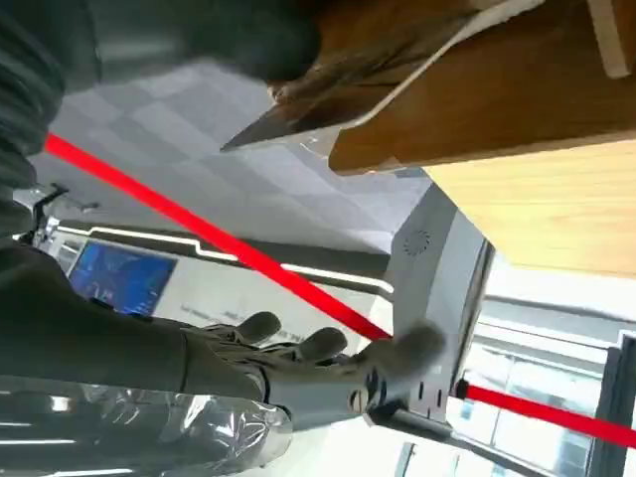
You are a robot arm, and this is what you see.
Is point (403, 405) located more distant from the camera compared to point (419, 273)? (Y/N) N
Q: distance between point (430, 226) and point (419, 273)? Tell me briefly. Straight-line distance, point (430, 226) to point (419, 273): 0.16 metres.
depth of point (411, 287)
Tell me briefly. Point (411, 287) sits 1.27 metres from the camera.
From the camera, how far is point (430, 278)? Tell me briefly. Point (430, 278) has a depth from the camera of 1.25 metres.
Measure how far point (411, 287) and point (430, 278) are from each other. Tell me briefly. Between point (411, 287) and point (430, 278), the distance is 0.06 metres.
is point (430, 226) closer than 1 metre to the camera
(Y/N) N
